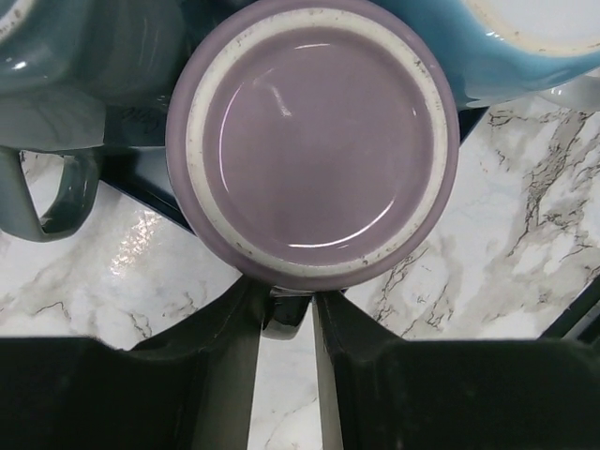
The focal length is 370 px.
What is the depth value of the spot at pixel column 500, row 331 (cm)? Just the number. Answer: 23.3
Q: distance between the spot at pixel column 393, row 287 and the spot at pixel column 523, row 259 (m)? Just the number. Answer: 0.082
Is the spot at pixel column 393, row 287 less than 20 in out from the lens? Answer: Yes.
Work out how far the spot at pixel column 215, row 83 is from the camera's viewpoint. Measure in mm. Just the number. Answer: 93
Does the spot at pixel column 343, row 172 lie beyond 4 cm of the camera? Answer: Yes.
